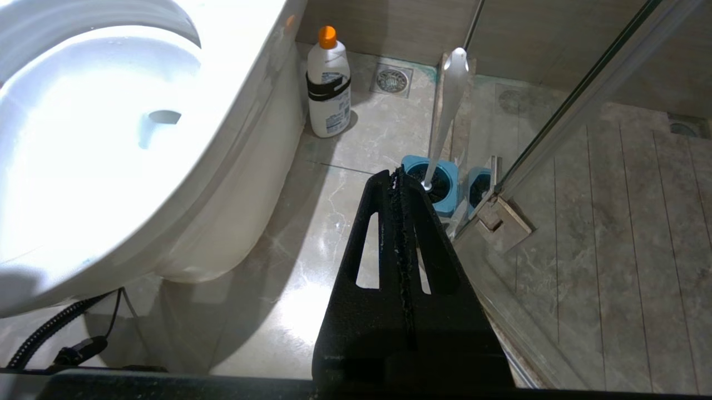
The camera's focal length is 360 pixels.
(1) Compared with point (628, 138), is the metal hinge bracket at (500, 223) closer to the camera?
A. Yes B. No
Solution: B
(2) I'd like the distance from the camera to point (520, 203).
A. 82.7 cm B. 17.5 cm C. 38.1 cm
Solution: C
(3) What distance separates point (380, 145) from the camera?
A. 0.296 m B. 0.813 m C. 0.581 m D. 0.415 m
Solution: B
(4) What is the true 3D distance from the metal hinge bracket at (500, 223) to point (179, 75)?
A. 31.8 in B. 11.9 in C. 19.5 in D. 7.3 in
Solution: C
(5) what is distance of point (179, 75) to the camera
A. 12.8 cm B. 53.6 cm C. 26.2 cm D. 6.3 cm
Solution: B
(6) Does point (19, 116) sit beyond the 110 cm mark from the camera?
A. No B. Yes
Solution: A
